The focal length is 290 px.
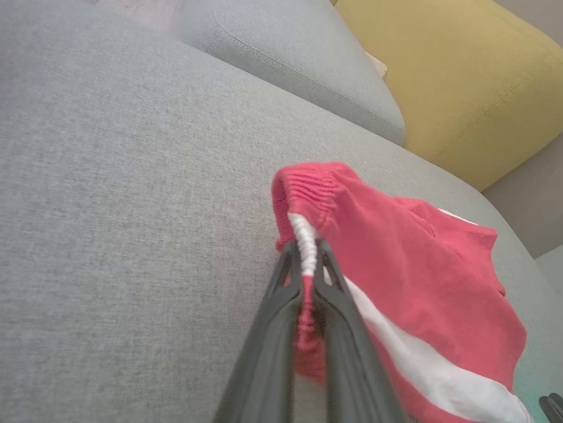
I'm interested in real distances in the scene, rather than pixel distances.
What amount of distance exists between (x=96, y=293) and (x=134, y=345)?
0.03 meters

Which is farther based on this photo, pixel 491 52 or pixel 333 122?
pixel 491 52

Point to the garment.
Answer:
(400, 258)

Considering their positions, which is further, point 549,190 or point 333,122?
point 549,190

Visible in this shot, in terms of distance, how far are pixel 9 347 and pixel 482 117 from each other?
84.5cm

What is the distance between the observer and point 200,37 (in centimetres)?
54.4

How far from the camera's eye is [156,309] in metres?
0.14

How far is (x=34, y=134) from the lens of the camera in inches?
6.59

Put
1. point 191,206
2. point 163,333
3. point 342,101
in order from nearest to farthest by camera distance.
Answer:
point 163,333 → point 191,206 → point 342,101

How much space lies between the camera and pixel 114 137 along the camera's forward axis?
7.54 inches

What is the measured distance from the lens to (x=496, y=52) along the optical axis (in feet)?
2.07

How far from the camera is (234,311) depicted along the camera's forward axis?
0.16 meters

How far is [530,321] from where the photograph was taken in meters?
0.35

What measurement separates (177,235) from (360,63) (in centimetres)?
82.0

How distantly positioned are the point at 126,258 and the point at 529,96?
83.5 cm

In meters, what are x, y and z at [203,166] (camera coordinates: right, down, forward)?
(-0.055, -0.032, 0.212)

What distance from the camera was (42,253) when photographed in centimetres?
13.5

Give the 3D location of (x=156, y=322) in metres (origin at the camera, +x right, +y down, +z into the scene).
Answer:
(-0.060, 0.054, 0.141)

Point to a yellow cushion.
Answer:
[458, 76]
